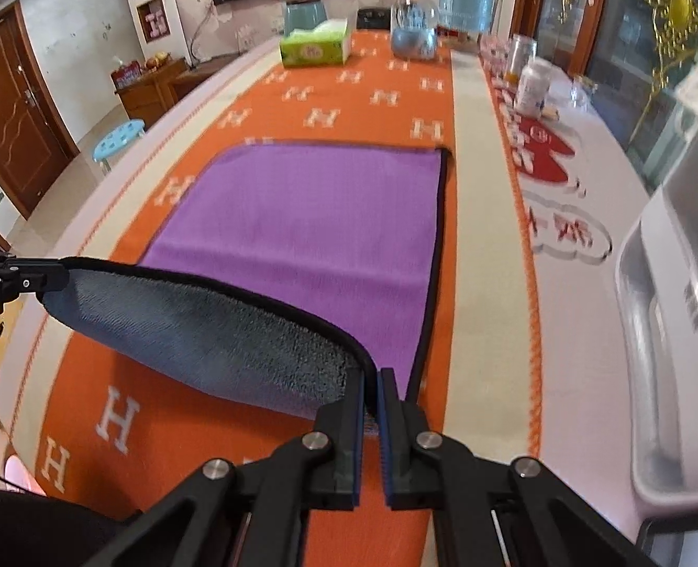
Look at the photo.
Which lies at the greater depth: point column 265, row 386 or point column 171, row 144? Point column 171, row 144 is more distant.
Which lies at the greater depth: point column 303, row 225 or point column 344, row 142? Point column 344, row 142 is more distant.
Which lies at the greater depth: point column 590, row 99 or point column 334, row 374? Point column 590, row 99 is more distant.
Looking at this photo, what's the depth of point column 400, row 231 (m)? I'd say 0.282 m.
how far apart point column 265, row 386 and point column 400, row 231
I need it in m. Close to 0.184 m.
